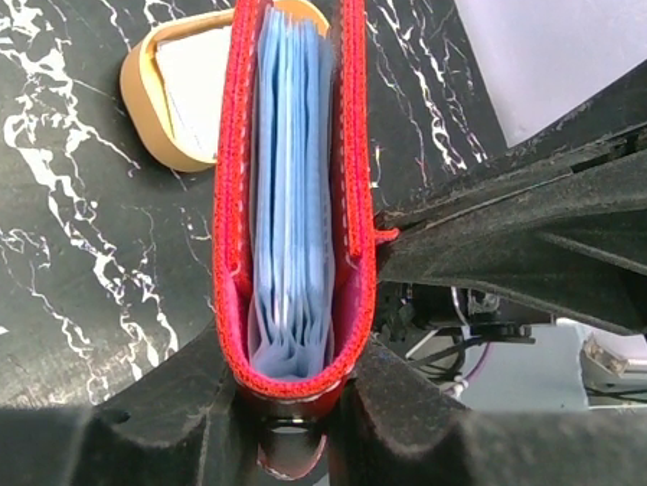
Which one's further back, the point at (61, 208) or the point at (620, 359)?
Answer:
the point at (620, 359)
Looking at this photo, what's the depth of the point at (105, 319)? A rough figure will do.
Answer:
41 cm
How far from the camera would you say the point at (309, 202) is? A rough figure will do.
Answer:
9 cm
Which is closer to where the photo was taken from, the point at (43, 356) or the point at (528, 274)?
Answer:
the point at (528, 274)
